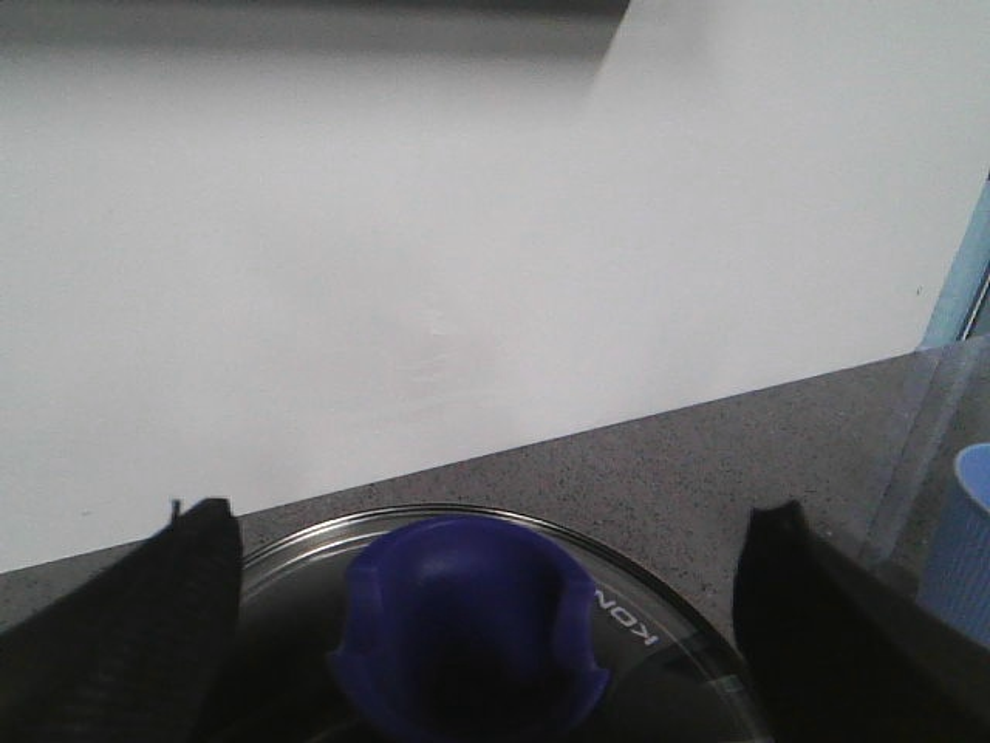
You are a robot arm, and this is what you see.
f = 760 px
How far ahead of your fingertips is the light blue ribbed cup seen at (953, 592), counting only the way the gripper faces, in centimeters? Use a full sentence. For the fingertips to be even with the light blue ribbed cup seen at (953, 592), the arm must advance 19.7 centimeters.
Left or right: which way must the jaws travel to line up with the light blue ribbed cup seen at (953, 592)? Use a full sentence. Measured against the claw, the light blue ribbed cup seen at (953, 592) lies right.
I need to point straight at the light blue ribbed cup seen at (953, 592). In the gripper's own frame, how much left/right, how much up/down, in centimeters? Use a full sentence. The in-plane displacement from the gripper axis to the light blue ribbed cup seen at (953, 592) amounts to 21.8 centimeters right and 16.5 centimeters down.
